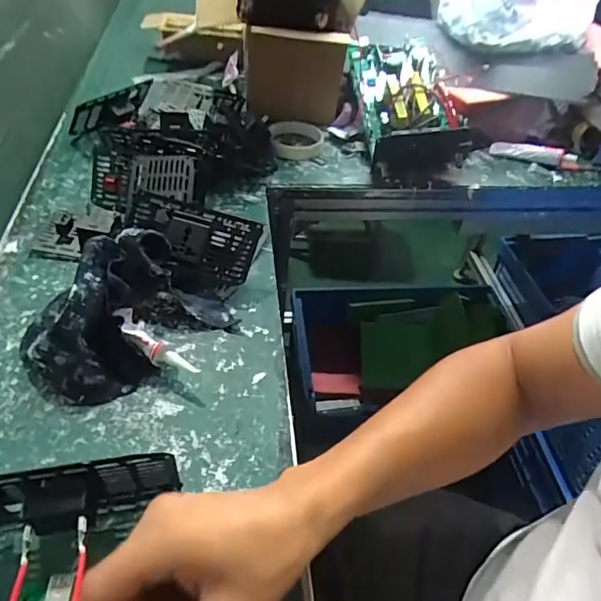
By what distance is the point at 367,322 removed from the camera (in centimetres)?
115.6

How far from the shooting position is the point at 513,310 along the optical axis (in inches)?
56.00

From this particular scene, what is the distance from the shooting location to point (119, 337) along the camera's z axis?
39.7 cm

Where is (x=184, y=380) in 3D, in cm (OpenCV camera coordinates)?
(-10.0, 6.9, 41.1)

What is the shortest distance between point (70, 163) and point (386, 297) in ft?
2.587

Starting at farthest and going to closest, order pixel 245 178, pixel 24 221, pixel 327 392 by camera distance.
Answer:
pixel 327 392, pixel 245 178, pixel 24 221

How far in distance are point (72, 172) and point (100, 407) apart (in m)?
0.349

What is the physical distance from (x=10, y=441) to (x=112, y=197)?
0.970 feet

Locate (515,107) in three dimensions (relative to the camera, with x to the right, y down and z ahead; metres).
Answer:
(0.319, -0.286, 0.708)

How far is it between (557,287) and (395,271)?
551 millimetres

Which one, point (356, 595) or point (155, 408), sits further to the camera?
point (356, 595)

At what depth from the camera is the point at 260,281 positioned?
50.5 cm

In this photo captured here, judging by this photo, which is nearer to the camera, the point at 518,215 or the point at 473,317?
the point at 518,215

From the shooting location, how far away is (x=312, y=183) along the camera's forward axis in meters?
0.639

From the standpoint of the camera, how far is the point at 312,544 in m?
0.256

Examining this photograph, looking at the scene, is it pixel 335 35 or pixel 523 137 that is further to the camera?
pixel 523 137

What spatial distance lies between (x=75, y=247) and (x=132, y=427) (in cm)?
22.3

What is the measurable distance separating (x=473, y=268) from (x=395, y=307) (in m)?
0.548

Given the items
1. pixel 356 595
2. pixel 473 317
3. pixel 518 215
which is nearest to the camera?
pixel 356 595

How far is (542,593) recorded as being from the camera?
31.0 cm

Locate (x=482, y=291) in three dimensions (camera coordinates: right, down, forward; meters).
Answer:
(0.460, -0.022, 1.207)

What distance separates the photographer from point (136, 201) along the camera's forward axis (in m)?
0.489

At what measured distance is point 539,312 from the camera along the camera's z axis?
60.57 inches
